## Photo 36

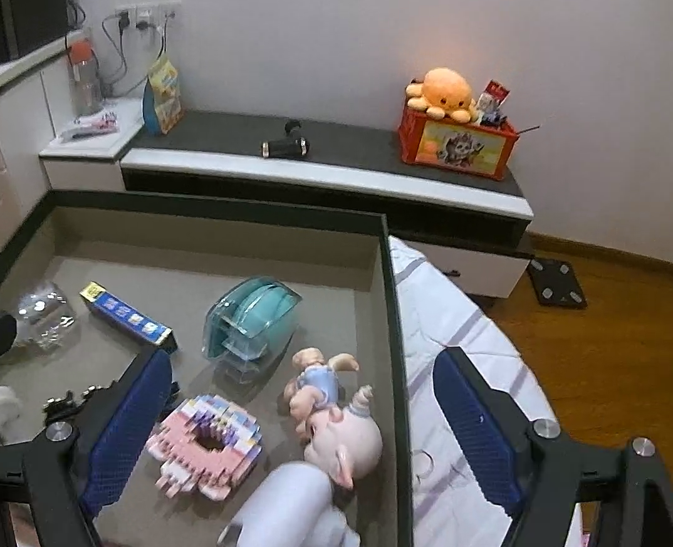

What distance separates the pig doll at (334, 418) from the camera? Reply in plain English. 17.5 cm.
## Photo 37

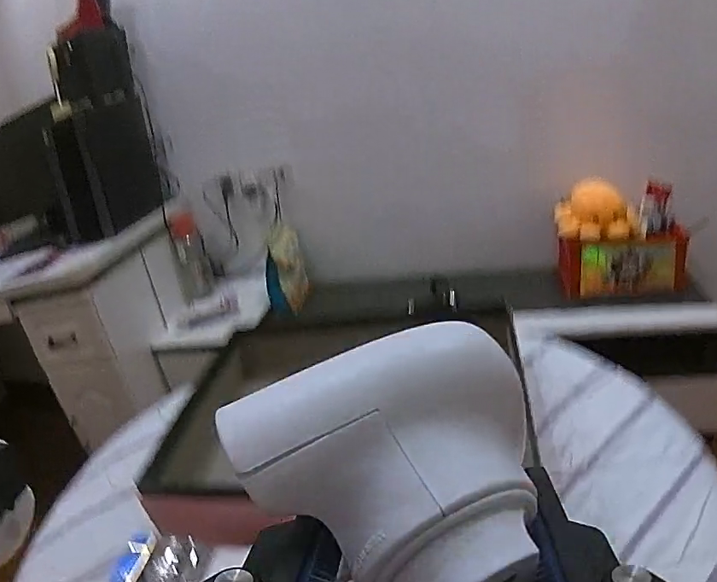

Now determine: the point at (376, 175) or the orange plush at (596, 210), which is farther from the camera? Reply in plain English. The point at (376, 175) is the more distant one.
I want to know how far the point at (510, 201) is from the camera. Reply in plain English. Somewhere near 139.0 cm.
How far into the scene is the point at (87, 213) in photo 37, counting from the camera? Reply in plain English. It's roughly 127.2 cm from the lens.
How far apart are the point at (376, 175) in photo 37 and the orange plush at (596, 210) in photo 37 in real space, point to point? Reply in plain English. That's roughly 59.5 cm.
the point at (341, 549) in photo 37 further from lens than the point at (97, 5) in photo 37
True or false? false
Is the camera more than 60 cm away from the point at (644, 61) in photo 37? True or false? true
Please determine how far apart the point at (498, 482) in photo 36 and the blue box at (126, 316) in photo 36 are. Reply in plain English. Somewhere around 22.7 cm.
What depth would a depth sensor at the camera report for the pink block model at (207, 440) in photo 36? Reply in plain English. It's about 18.5 cm away.
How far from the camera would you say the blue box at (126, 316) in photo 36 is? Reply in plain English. About 22.1 cm from the camera.
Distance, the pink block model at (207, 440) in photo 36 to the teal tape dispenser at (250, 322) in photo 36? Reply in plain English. 7.0 cm or so.
